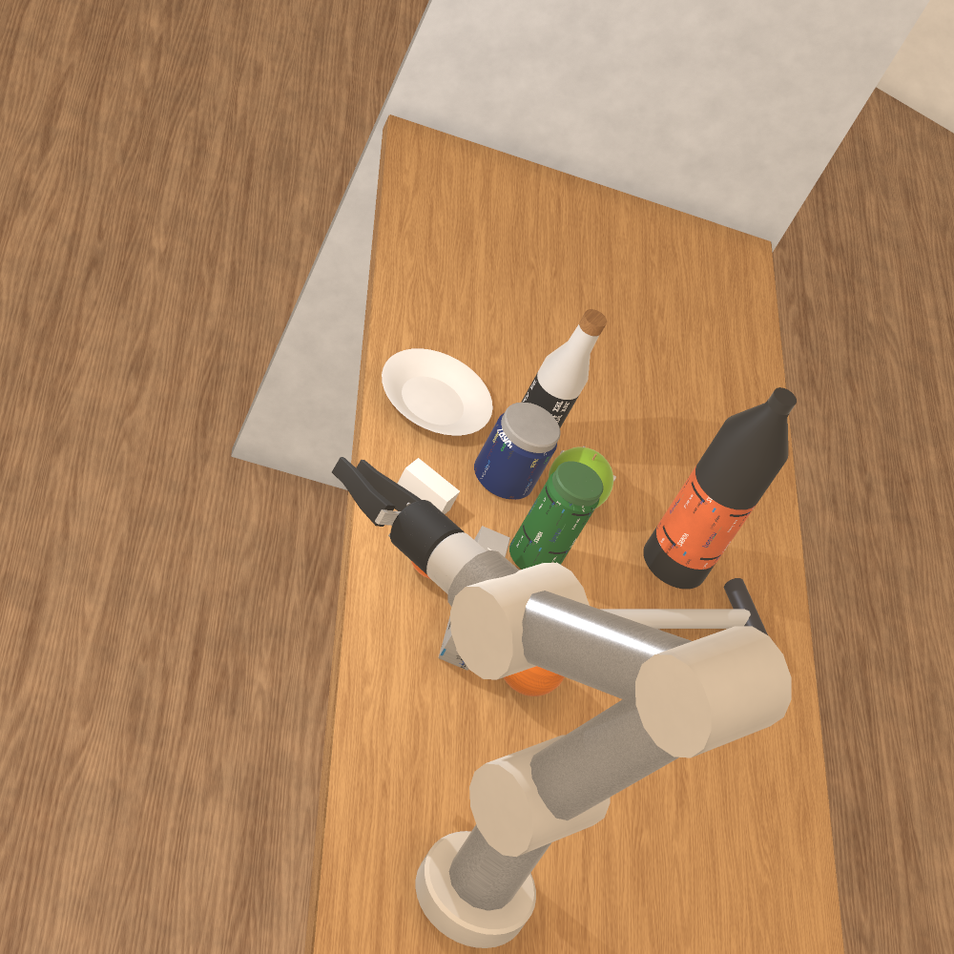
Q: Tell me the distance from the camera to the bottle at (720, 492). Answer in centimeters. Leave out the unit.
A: 275
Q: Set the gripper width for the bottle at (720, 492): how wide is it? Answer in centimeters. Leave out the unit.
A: 9
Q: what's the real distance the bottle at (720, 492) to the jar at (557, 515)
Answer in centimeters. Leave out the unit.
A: 21
